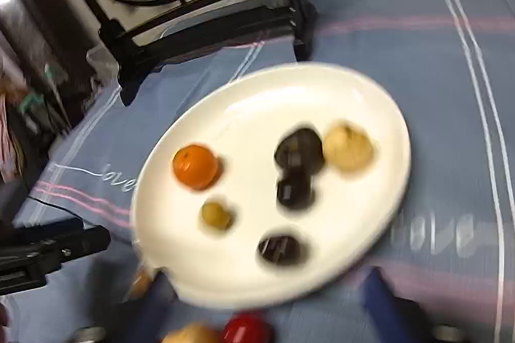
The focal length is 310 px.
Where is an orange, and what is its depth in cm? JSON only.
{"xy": [196, 165], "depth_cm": 28.4}
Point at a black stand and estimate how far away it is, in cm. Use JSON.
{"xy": [136, 62], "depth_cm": 52.9}
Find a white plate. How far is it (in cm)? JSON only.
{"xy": [246, 116], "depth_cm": 33.8}
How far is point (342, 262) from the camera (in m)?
0.181
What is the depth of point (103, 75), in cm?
110.5
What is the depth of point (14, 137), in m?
1.487
